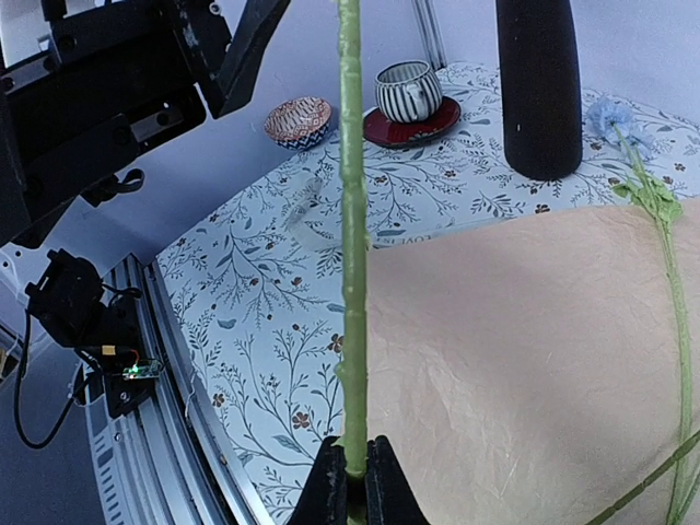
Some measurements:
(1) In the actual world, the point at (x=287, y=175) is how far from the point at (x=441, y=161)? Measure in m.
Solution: 0.236 m
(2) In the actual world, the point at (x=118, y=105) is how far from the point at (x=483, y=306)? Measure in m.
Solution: 0.293 m
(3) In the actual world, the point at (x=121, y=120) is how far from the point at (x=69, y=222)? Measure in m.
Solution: 0.522 m
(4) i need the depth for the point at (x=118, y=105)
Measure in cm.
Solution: 11.8 cm
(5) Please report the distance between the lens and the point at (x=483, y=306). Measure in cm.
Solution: 30.3 cm
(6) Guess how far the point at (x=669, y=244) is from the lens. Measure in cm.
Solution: 26.5 cm
